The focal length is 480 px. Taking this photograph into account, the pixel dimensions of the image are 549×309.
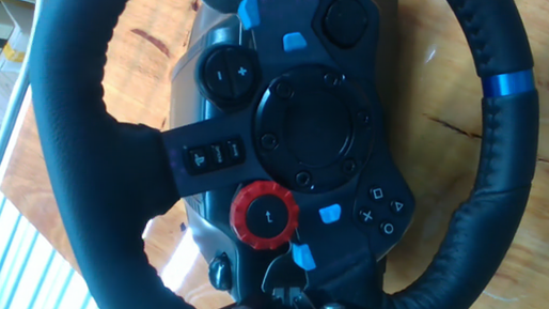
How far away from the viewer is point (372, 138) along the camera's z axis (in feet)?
0.88

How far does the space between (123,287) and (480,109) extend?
0.28 m

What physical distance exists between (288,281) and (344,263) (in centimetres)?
3.6

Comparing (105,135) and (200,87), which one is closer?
(105,135)

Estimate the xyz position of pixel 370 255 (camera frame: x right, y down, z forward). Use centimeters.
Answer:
(5.5, 5.7, 27.2)

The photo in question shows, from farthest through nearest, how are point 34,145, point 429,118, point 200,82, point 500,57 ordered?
point 34,145 > point 429,118 > point 500,57 > point 200,82

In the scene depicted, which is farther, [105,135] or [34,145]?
[34,145]

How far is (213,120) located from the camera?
0.24m

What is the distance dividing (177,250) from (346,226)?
0.970ft

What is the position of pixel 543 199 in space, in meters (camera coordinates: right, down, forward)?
(0.196, 0.033, 0.345)

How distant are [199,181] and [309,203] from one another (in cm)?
6.1

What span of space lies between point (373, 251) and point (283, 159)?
3.02 inches

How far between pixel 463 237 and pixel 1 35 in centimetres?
172.0

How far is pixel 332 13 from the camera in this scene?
25.8 cm

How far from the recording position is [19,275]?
660mm

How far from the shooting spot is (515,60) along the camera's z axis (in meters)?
0.27

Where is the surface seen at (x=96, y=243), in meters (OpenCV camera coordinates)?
(-0.078, 0.039, 0.215)

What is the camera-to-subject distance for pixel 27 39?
5.449 ft

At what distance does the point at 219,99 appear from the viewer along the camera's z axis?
244 millimetres

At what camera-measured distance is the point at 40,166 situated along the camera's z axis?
0.63 metres

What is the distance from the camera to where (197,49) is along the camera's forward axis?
33.1 centimetres

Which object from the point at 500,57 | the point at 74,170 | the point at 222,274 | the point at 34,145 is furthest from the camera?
the point at 34,145

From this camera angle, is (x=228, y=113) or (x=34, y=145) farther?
(x=34, y=145)
